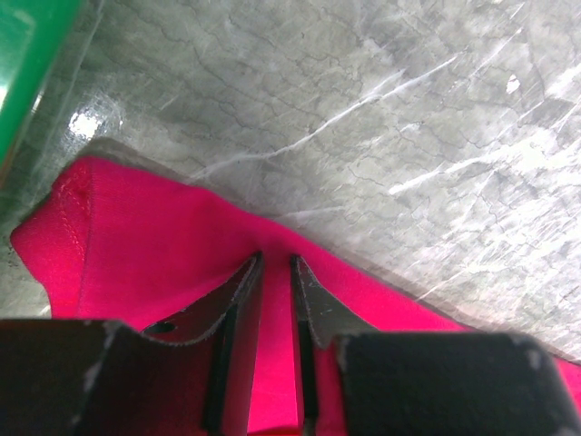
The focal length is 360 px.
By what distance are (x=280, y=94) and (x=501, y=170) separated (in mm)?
119

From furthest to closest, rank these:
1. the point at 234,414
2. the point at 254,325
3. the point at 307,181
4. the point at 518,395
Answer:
1. the point at 307,181
2. the point at 254,325
3. the point at 234,414
4. the point at 518,395

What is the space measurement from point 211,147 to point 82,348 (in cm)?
9.8

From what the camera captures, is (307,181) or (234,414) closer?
(234,414)

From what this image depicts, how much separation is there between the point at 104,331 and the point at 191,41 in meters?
0.10

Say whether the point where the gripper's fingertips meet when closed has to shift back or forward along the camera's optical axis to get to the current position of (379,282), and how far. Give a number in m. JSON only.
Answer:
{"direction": "forward", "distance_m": 0.036}

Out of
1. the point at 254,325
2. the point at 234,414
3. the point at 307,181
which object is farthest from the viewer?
the point at 307,181

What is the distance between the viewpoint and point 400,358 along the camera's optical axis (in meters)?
0.03

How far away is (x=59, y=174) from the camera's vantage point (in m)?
0.11

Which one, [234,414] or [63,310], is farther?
[63,310]

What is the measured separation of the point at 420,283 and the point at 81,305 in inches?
6.47

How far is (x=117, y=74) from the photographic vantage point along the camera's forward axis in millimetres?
104

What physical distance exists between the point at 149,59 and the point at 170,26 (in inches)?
0.44

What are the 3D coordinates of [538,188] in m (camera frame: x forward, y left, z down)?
(0.185, -0.132, -0.017)

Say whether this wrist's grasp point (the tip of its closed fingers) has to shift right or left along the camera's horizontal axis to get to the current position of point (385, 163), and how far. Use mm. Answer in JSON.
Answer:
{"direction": "right", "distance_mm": 46}

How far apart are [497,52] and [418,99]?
0.119 feet

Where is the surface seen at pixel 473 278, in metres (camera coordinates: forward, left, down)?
(0.209, -0.109, 0.034)

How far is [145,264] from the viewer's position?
13.5cm

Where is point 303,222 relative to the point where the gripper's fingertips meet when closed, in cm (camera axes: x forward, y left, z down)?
(0.2, -1.2, -1.7)

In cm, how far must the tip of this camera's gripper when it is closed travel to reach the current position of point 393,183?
6.2

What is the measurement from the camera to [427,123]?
145mm

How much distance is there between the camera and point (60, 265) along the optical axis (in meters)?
0.12

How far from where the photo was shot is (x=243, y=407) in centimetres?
9.6

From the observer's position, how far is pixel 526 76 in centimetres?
14.7

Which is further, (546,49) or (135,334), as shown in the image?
(546,49)

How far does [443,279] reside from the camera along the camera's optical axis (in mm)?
200

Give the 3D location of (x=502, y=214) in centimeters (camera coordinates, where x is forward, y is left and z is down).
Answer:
(18.7, -11.3, -0.3)
